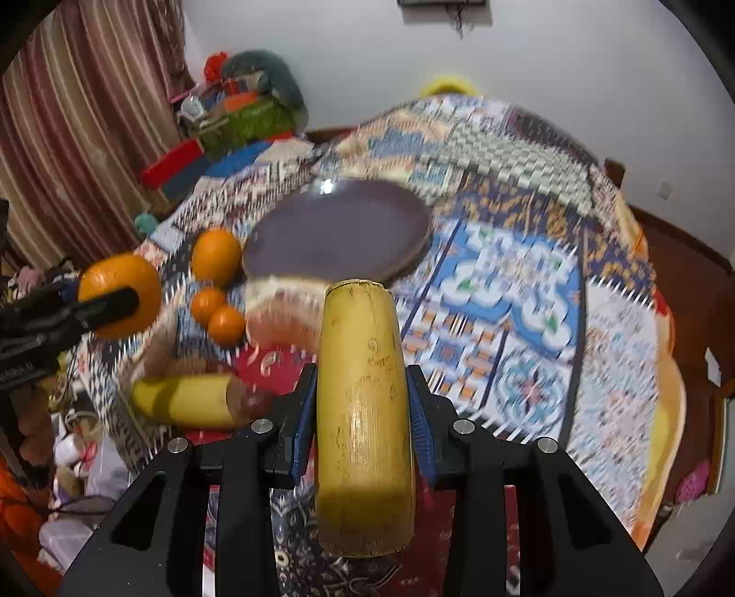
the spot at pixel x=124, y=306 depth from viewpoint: 123 mm
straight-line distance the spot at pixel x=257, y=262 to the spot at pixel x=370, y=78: 1445 mm
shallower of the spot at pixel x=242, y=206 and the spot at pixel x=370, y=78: The spot at pixel x=242, y=206
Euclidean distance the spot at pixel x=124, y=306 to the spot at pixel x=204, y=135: 1751 mm
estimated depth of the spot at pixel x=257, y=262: 270 mm
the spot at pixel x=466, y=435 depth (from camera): 71 mm
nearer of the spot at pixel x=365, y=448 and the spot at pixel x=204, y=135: The spot at pixel x=365, y=448
